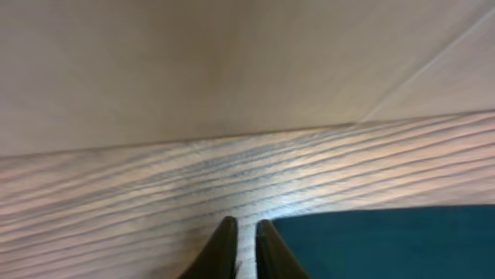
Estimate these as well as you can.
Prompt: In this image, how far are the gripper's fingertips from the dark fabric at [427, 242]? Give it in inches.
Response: 5.2

